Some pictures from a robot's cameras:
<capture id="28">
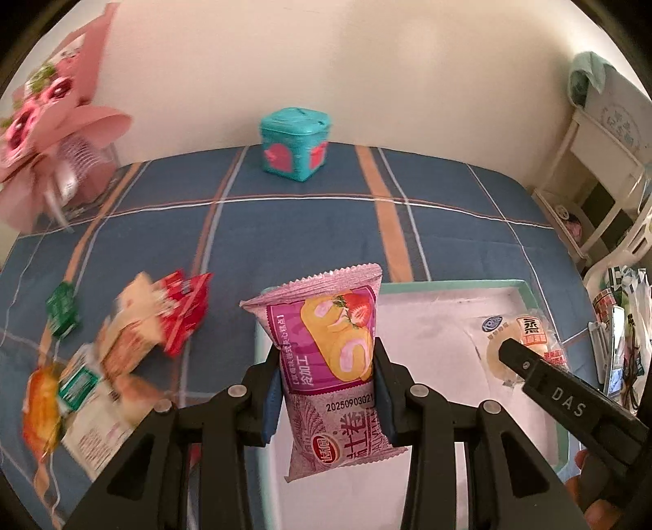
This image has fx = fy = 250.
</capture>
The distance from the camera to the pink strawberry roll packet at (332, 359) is 9.4 cm.
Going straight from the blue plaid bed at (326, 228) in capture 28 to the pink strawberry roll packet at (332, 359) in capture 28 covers 19.9 cm.
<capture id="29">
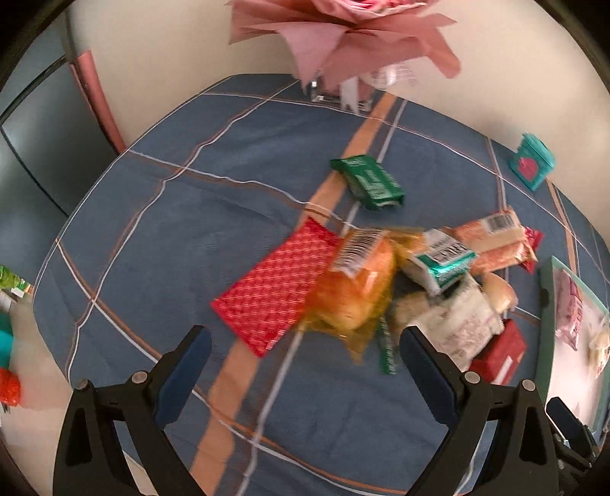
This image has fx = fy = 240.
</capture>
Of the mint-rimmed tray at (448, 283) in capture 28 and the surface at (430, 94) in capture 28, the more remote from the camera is the surface at (430, 94) in capture 28.
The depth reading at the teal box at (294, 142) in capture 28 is 27.5 cm.
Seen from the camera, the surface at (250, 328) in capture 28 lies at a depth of 20.4 cm.
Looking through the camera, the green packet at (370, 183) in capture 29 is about 21.4 cm away.
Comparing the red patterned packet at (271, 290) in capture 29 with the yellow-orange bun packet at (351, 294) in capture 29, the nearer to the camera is the yellow-orange bun packet.
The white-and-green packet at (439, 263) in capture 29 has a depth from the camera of 15.9 cm.
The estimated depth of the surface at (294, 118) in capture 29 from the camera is 31.5 cm.
